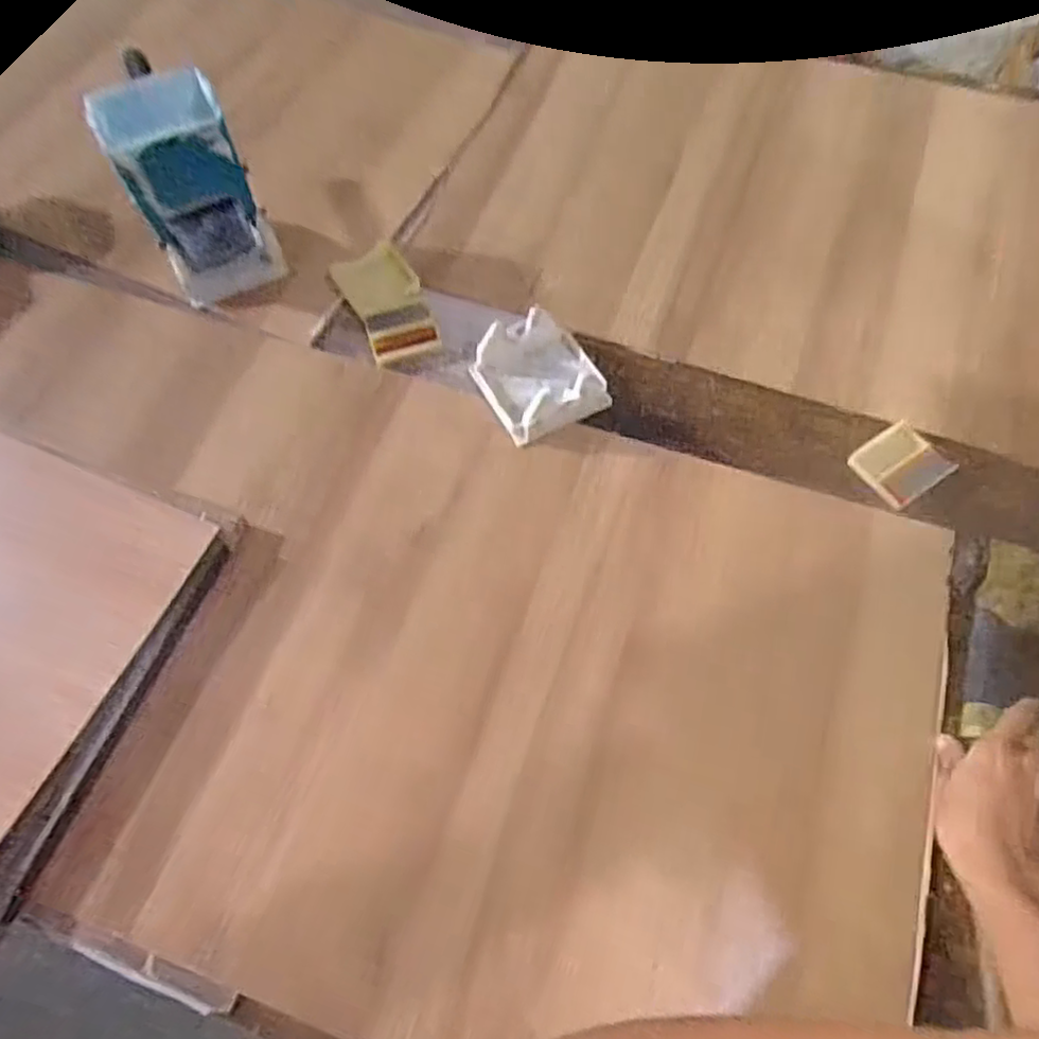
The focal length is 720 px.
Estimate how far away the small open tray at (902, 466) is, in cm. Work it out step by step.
Opposite edges: (870, 489), (932, 442)
Physical size ≈ 7.2 cm
Apparent size = √((932 - 870)² + (489 - 442)²) = 78 px
Distance = focal length × physical size / apparent size = 720 × 7.2 / 78 = 66.5 cm
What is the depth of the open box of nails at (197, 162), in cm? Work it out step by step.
Opposite edges: (123, 49), (246, 293)
Physical size ≈ 26.7 cm
Apparent size = √((246 - 123)² + (293 - 49)²) = 273 px
Distance = focal length × physical size / apparent size = 720 × 26.7 / 273 = 70.4 cm
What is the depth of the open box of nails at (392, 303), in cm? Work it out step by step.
Opposite edges: (366, 253), (420, 354)
Physical size ≈ 11.9 cm
Apparent size = √((420 - 366)² + (354 - 253)²) = 115 px
Distance = focal length × physical size / apparent size = 720 × 11.9 / 115 = 74.5 cm
